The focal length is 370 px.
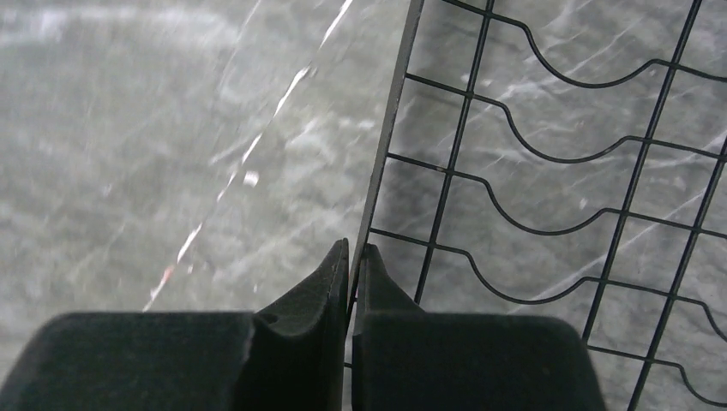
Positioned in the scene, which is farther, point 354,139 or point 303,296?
point 354,139

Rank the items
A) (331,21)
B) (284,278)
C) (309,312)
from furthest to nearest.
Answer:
(284,278) → (331,21) → (309,312)

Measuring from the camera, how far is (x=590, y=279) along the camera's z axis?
0.209 m

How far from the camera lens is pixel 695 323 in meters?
0.215

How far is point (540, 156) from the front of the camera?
0.645 feet

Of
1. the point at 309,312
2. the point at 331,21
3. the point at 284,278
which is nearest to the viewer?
the point at 309,312

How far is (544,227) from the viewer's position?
203 mm

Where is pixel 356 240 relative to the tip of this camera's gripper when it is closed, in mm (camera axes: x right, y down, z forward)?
(-2, 1, 51)

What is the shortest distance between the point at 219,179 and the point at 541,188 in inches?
6.73

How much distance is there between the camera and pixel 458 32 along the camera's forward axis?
18.6 cm

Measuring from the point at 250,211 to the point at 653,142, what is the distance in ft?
0.716

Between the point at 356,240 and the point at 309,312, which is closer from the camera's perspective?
the point at 309,312

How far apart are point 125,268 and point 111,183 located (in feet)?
0.152

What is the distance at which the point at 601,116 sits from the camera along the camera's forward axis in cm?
19.4

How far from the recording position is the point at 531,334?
0.032m

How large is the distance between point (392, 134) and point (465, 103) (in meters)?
0.041

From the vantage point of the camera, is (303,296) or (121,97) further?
(121,97)

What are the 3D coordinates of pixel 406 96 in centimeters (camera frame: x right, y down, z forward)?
(1.9, -5.5, 19.0)

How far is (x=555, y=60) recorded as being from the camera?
189 mm

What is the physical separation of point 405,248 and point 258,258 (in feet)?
0.261

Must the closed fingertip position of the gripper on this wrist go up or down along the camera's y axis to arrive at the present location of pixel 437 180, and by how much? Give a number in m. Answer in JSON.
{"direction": "up", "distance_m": 0.031}

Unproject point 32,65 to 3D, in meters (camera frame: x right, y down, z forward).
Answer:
(-0.167, -0.068, 0.182)

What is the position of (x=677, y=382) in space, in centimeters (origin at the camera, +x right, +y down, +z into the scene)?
(18.4, 10.7, 22.1)

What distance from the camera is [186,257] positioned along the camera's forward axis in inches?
7.86

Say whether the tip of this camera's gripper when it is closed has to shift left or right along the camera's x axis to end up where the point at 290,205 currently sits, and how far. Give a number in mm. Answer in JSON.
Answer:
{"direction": "left", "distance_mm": 37}

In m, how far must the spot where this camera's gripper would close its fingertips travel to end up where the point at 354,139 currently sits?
0.068

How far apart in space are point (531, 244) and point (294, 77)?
15.4 centimetres
